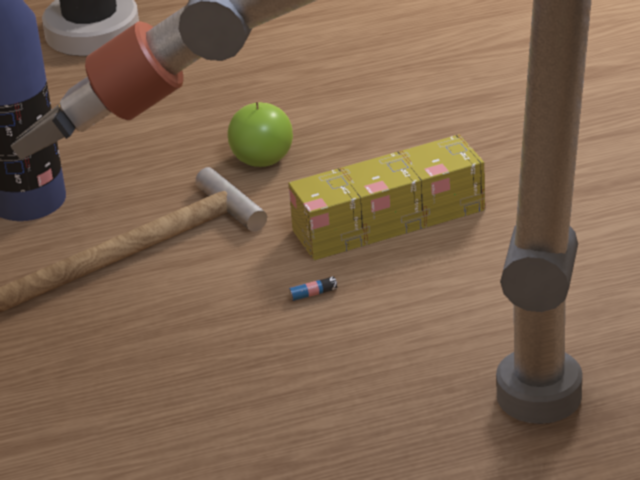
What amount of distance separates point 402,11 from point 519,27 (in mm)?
159

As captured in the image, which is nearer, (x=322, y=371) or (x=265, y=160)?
(x=322, y=371)

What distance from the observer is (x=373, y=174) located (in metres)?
2.090

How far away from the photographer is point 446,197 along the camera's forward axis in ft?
6.896

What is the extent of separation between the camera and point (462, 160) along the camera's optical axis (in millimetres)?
2100

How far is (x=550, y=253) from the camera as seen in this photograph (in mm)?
1739

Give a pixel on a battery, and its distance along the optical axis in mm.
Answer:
(313, 288), 2020 mm

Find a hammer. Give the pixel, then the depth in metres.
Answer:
(140,238), 2.098 metres

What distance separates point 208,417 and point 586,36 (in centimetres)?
54.9

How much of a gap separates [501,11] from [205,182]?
0.536m

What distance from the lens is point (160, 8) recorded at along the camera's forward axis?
8.390 ft

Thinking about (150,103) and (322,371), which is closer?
(150,103)

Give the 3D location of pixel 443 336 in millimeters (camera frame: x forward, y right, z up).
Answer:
(1960, 126, -99)

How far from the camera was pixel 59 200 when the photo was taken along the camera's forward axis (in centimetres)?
218.9

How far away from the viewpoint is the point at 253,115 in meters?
2.197

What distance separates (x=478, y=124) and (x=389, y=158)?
8.05 inches

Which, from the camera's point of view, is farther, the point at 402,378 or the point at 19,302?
the point at 19,302

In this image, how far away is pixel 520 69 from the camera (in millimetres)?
2372

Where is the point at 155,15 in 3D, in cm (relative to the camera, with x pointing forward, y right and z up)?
(254.3, -21.8, 29.8)
